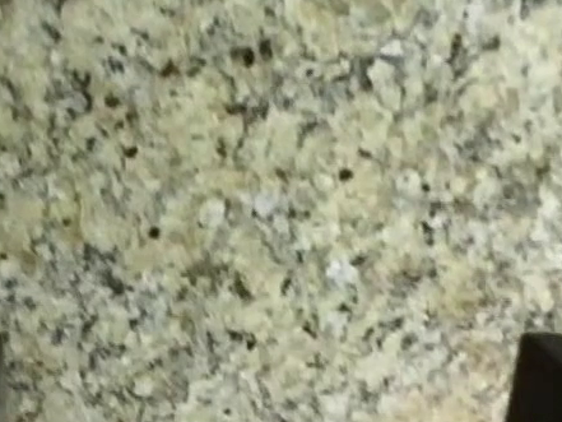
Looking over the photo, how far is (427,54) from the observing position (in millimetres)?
354

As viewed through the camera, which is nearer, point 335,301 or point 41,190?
point 41,190

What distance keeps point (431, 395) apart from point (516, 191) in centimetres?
9.3

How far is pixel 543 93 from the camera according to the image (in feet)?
1.22

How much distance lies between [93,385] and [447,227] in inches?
6.01

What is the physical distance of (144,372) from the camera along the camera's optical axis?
37.5cm

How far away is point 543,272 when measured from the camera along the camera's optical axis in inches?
15.77

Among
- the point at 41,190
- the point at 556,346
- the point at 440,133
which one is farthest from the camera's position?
the point at 440,133

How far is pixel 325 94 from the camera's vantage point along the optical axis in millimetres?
350

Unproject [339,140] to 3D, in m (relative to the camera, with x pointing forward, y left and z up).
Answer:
(0.358, -0.020, 0.025)

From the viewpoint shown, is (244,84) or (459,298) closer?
(244,84)

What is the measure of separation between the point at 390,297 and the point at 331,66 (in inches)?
3.89

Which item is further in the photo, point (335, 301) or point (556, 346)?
point (335, 301)

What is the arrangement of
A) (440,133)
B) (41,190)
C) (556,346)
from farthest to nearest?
1. (440,133)
2. (41,190)
3. (556,346)

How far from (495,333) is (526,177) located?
2.65 inches

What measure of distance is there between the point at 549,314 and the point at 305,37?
159 mm

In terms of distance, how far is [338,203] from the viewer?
367 millimetres

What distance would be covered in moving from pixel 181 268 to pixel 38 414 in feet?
0.28

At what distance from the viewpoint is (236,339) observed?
379 mm

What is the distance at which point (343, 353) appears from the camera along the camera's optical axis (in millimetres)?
393

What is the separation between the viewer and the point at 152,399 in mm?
381

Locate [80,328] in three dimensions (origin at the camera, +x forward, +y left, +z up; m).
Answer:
(0.361, 0.078, -0.046)

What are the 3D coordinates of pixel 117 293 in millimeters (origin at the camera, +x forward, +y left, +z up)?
(359, 63, -32)
